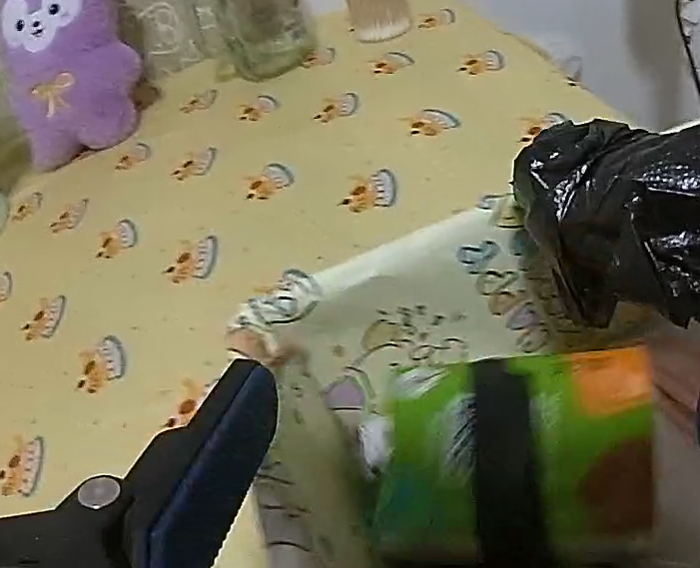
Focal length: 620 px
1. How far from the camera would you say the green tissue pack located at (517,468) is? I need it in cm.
13.2 cm.
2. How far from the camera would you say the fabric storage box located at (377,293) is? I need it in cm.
17.8 cm.
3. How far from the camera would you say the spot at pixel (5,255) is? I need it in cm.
45.2 cm.
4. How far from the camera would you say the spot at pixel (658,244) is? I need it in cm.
11.5 cm.
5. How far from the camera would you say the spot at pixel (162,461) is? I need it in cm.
9.0 cm.
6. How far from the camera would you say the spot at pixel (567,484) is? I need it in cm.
12.8 cm.
